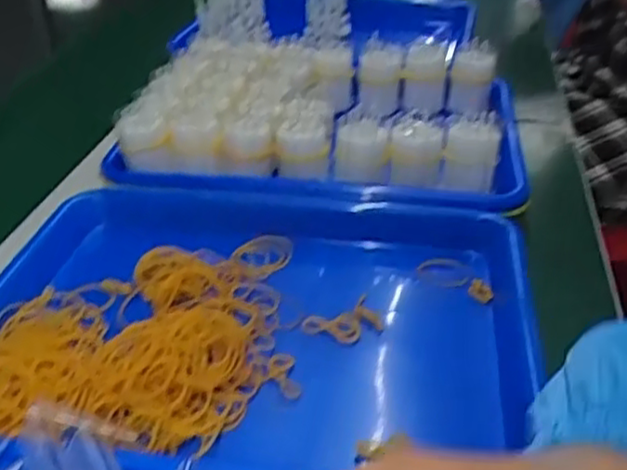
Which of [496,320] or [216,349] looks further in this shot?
[496,320]

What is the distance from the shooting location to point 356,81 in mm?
666

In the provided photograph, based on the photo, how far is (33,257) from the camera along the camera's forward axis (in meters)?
0.501

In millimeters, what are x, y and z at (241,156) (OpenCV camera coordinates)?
(-54, -59, 530)

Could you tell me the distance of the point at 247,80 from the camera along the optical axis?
0.594 m

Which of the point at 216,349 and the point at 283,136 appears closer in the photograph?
the point at 216,349

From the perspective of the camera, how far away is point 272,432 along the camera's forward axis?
1.212ft

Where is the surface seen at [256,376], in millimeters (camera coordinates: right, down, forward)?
(-32, 79, 395)

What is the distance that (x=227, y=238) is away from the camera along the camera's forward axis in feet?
1.704

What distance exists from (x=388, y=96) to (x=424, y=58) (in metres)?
0.052

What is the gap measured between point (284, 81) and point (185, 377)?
28.1cm

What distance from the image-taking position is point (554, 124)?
734 millimetres

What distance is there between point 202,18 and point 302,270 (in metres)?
0.368

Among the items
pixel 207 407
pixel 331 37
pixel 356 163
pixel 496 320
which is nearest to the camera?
pixel 207 407

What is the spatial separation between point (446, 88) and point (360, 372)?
0.379 m

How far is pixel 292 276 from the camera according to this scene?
1.805ft

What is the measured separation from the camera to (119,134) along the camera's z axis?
539 mm

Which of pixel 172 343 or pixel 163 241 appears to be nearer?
pixel 172 343

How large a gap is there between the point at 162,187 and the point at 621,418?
0.373 metres

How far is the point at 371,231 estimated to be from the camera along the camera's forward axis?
0.504m

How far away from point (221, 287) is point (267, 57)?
0.257 meters

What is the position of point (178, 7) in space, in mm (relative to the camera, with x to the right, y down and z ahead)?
(-158, -267, 831)

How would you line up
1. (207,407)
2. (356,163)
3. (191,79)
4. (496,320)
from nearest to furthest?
(207,407) → (496,320) → (356,163) → (191,79)
